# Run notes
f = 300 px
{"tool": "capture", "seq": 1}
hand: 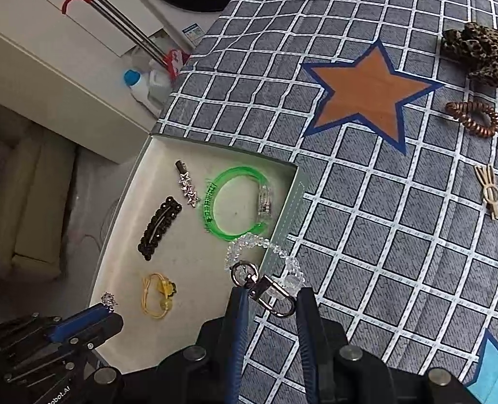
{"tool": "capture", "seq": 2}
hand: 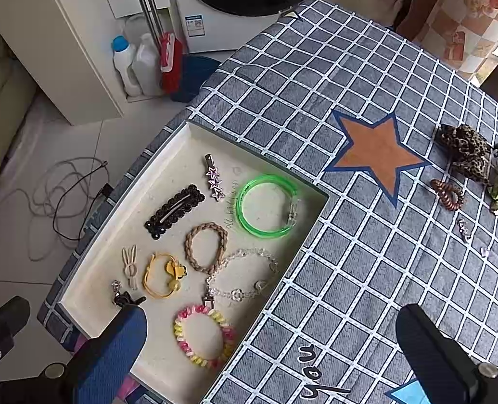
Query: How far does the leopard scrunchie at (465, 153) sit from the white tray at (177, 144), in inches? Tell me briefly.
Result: That's roughly 16.2 inches.
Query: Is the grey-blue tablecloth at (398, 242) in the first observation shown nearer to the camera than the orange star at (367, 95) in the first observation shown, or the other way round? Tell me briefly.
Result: The grey-blue tablecloth sits closer.
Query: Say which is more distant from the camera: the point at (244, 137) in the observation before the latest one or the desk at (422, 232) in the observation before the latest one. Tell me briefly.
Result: That would be the point at (244, 137) in the observation before the latest one.
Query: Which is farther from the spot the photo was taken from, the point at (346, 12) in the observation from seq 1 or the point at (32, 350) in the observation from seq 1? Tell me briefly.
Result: The point at (346, 12) in the observation from seq 1.
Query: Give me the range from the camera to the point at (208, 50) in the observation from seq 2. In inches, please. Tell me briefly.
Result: Close to 48.7 inches.
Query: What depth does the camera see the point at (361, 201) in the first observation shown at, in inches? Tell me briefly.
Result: It's 10.3 inches away.
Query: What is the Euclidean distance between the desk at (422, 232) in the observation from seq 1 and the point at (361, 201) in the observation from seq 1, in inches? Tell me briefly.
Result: I get 2.6 inches.
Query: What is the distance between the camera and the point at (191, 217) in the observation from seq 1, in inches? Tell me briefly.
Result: About 13.1 inches from the camera.
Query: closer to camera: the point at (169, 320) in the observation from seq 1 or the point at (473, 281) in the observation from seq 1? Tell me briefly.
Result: It looks like the point at (473, 281) in the observation from seq 1 is nearer.
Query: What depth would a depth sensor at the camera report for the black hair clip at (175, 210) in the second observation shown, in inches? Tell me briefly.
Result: 14.3 inches or so.
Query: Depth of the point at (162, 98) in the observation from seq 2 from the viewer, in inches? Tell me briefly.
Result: The depth is 47.1 inches.
